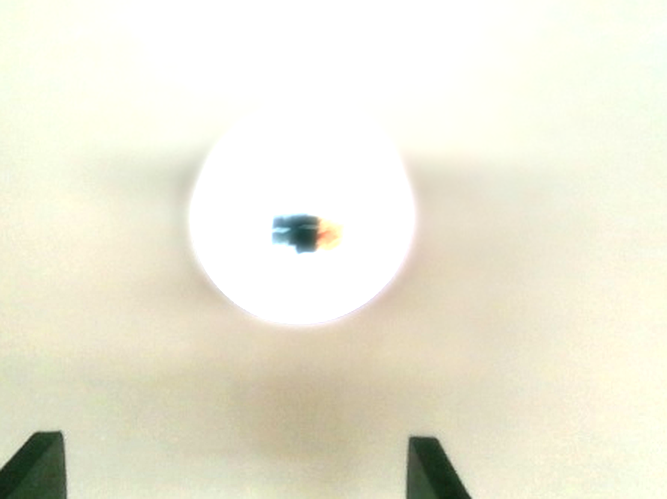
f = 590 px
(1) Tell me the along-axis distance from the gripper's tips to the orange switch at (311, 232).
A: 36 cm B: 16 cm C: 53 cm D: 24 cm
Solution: A
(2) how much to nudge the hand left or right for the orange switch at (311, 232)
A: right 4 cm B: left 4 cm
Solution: A
